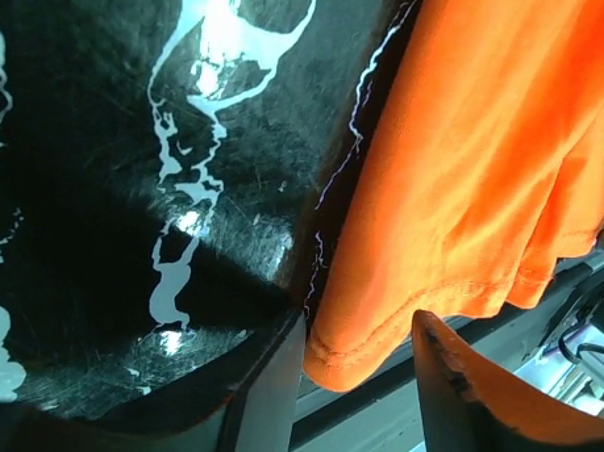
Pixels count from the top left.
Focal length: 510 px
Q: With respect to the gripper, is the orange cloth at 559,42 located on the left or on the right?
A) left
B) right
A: B
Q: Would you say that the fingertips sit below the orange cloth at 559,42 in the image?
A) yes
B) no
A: A
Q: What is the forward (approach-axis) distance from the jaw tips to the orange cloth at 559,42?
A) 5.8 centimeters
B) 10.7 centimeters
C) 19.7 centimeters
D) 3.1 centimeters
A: A
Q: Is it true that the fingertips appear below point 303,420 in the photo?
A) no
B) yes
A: A
